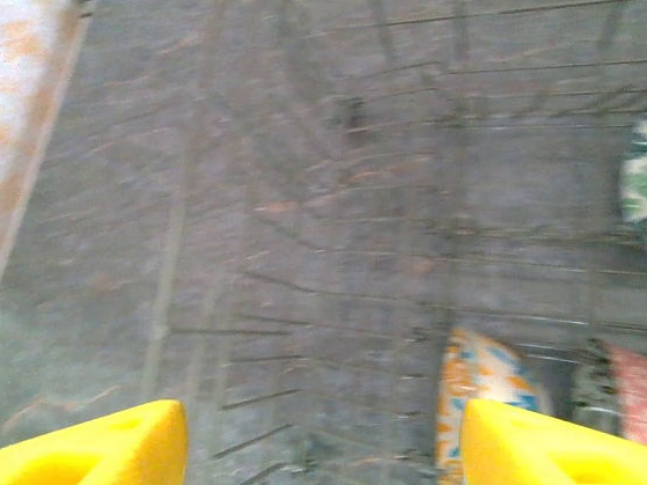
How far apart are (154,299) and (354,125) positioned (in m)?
0.291

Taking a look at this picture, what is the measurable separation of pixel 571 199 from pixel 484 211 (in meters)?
0.071

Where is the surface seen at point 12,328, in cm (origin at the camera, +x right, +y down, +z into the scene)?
(-39.8, 11.0, 56.9)

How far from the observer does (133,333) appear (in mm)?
505

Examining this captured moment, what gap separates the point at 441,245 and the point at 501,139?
0.113 meters

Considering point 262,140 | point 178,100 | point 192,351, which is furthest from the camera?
point 178,100

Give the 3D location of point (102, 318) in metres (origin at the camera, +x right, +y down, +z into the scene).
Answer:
(-0.259, 0.090, 0.524)

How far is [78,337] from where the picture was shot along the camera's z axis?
1.739 ft

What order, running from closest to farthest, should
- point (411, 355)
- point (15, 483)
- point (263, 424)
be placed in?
point (15, 483) → point (411, 355) → point (263, 424)

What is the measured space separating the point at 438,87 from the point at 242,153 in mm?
220

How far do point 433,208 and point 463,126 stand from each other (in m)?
0.085

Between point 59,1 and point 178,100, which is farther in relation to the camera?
point 59,1

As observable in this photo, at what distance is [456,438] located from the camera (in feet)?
1.120

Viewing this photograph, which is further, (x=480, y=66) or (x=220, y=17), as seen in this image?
(x=220, y=17)

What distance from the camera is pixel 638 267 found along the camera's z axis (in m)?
0.358

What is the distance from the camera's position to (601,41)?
0.407m

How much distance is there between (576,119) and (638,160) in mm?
74

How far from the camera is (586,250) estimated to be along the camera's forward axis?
37.3 centimetres

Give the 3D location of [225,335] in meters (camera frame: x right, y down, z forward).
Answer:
(-0.102, 0.096, 0.466)

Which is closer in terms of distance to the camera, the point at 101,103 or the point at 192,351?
the point at 192,351

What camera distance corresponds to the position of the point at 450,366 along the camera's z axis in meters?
0.359

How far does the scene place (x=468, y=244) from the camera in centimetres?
40.6

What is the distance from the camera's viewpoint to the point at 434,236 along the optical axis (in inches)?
16.43
